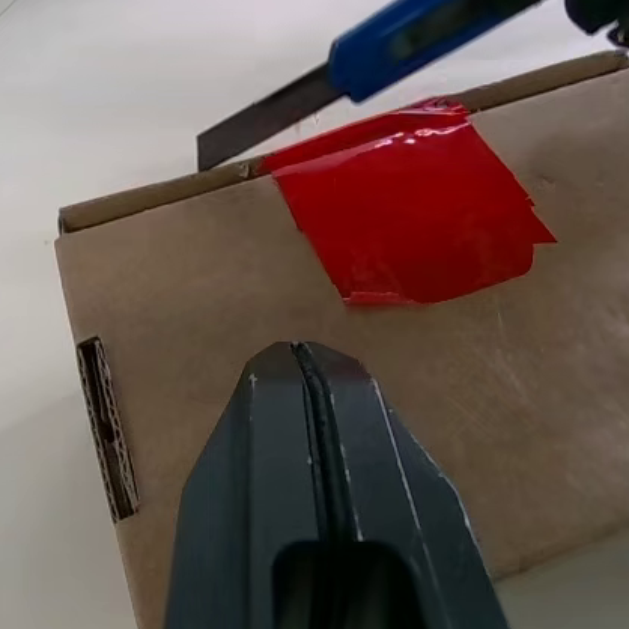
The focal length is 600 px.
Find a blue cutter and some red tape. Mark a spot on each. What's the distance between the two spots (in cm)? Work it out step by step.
Blue cutter: pixel (467, 0), depth: about 12.9 cm
Red tape: pixel (410, 211), depth: about 12.9 cm
Offset in the image plane: about 4.9 cm
Depth offset = 12.9 - 12.9 = 0.0 cm
Straight-line distance = sqrt(offset in the image plane^2 + depth offset^2) = sqrt(4.9^2 + 0.0^2) = 4.9 cm
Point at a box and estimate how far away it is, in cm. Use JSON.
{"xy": [566, 391], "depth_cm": 10.3}
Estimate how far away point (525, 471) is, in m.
0.096
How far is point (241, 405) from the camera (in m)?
0.076
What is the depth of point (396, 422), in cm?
7.3
